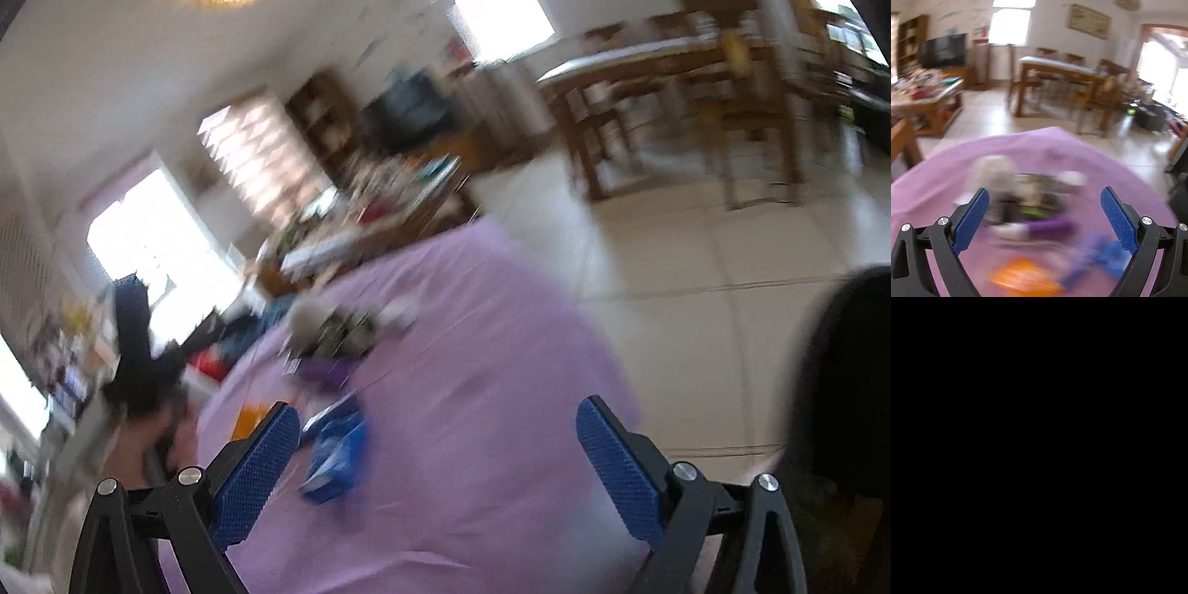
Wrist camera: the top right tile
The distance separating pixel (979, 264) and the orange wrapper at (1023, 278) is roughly 7 cm.
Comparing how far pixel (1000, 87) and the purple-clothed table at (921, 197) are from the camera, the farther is pixel (1000, 87).
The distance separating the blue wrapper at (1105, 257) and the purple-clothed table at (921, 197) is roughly 34 cm.
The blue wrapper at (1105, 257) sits 17 cm from the camera.
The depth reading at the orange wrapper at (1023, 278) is 14 cm.
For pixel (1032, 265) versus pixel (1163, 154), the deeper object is pixel (1163, 154).
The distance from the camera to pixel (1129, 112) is 301 cm.
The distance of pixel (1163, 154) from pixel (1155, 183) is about 113 cm.
